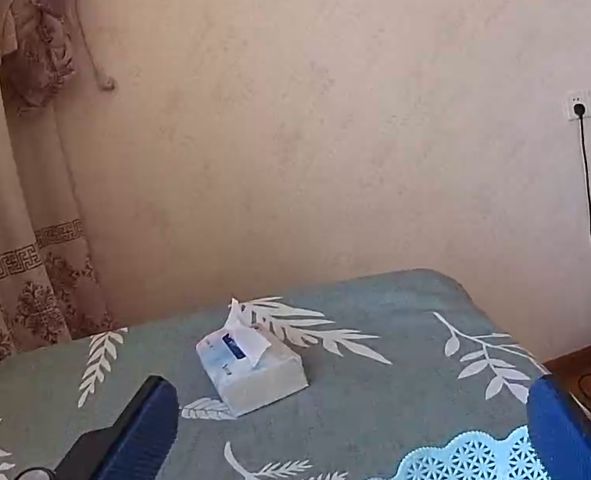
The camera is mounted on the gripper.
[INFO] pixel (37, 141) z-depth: 45.9 in
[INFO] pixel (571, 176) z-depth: 51.6 in
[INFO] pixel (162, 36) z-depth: 47.2 in
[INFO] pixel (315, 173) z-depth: 50.9 in
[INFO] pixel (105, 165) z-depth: 49.9 in
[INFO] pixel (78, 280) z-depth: 49.1 in
